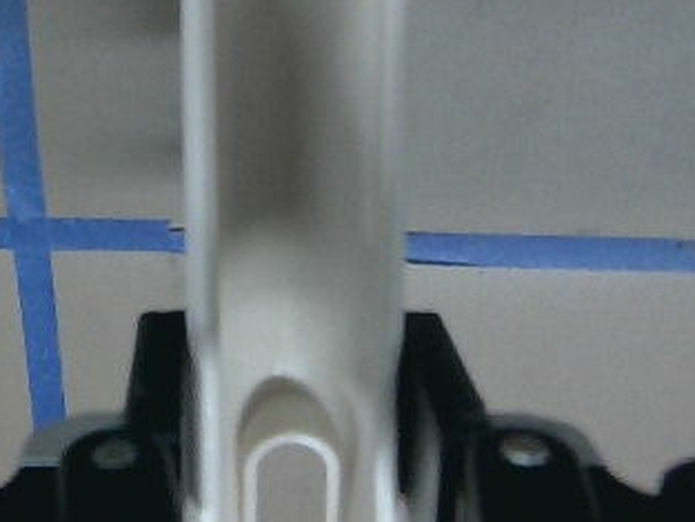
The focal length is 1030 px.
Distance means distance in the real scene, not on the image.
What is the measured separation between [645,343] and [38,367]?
15.8 centimetres

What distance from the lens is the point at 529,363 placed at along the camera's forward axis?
0.919ft

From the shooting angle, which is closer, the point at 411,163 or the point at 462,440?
the point at 462,440

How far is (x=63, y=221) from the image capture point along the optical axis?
251 mm

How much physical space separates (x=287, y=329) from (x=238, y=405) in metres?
0.013

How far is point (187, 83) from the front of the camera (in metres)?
0.148

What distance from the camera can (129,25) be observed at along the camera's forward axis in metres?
0.229

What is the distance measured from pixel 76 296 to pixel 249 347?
11.7 cm

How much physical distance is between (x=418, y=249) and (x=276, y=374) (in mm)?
112

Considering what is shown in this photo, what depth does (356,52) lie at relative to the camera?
0.493 feet

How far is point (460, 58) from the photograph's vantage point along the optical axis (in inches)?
9.49

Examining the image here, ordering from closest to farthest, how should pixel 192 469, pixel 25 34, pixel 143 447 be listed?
1. pixel 143 447
2. pixel 192 469
3. pixel 25 34

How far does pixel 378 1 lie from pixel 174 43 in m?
0.096

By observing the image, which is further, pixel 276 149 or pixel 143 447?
pixel 276 149

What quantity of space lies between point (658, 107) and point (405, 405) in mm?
137

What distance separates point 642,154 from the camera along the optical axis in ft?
0.842

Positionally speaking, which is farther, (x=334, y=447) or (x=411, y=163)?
(x=411, y=163)

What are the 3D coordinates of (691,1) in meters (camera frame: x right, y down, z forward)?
(0.078, -0.059, 0.241)

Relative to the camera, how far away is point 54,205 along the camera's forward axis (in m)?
0.247

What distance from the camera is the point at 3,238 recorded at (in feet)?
0.824

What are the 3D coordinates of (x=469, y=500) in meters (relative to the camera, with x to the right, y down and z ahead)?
(0.012, 0.024, 0.112)

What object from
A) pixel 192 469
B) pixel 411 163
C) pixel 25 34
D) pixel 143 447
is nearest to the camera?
pixel 143 447

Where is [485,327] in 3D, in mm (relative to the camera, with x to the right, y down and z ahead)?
(35, 17, 274)
